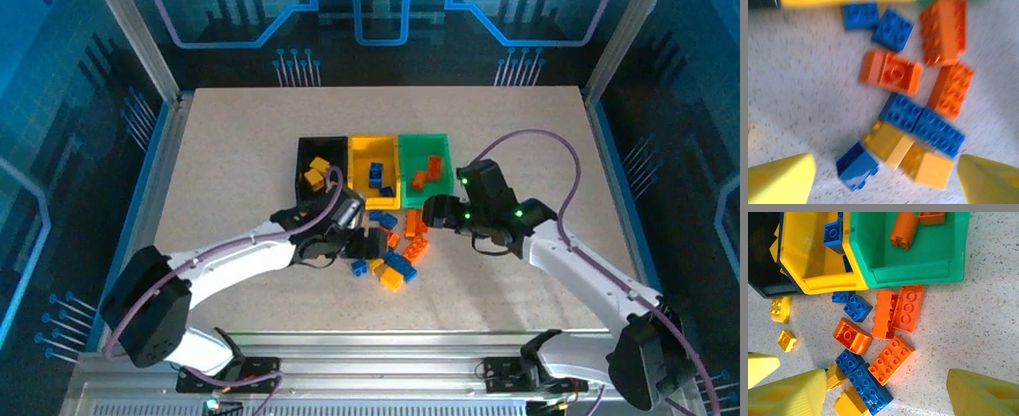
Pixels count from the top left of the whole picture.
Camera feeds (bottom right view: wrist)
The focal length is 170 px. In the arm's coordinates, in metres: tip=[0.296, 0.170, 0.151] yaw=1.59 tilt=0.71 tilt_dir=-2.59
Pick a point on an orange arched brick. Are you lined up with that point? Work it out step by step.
Orange arched brick: at (851, 336)
Where the gripper would land if it went straight down: (929, 354)
Error right in the picture ≈ -0.108 m
Error up in the picture ≈ 0.026 m
Picture right, in the arm's axes = (cos(yaw), sin(yaw)) = (cos(1.59), sin(1.59)) = (-0.019, 1.000)
Picture up, in the arm's axes = (-sin(yaw), cos(yaw)) = (-1.000, -0.019)
Move = error right * picture right + error up * picture up = -0.108 * (-0.019, 1.000) + 0.026 * (-1.000, -0.019) = (-0.024, -0.108) m
Goal = tip + move = (0.296, 0.170) + (-0.024, -0.108) = (0.272, 0.062) m
Distance to move = sqrt((-0.024)^2 + (-0.108)^2) = 0.111 m
Lined up (within 0.02 m)? 0.111 >= 0.02, so no
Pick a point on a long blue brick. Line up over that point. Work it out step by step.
Long blue brick: at (868, 388)
Where the gripper would land if it went straight down: (929, 354)
Error right in the picture ≈ -0.081 m
Error up in the picture ≈ -0.046 m
Picture right, in the arm's axes = (cos(yaw), sin(yaw)) = (cos(1.59), sin(1.59)) = (-0.019, 1.000)
Picture up, in the arm's axes = (-sin(yaw), cos(yaw)) = (-1.000, -0.019)
Move = error right * picture right + error up * picture up = -0.081 * (-0.019, 1.000) + (-0.046) * (-1.000, -0.019) = (0.048, -0.080) m
Goal = tip + move = (0.296, 0.170) + (0.048, -0.080) = (0.344, 0.090) m
Distance to move = sqrt(0.048^2 + (-0.080)^2) = 0.093 m
Already lined up (within 0.02 m)? 0.093 >= 0.02, so no
